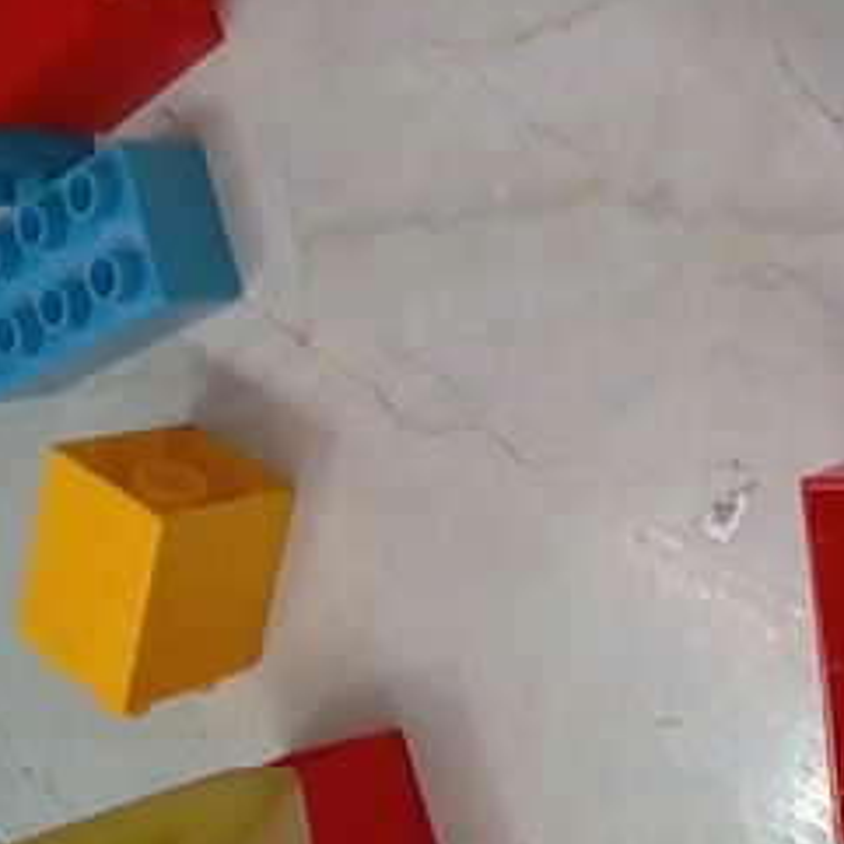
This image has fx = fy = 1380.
Q1. Which of the yellow cube near [159, 537] or the blue lego brick near [113, 257] sits with a smaller gap to the image's upper border? Answer in JSON.
A1. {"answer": "the blue lego brick"}

Q2. Pushing the yellow cube near [159, 537] rightward: does that bring it nearer the image centre? Answer in JSON.
A2. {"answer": "yes"}

Q3. If a printer prints this photo starting from its top edge, which of the blue lego brick near [113, 257] or the yellow cube near [159, 537] gets printed first? Answer in JSON.
A3. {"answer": "the blue lego brick"}

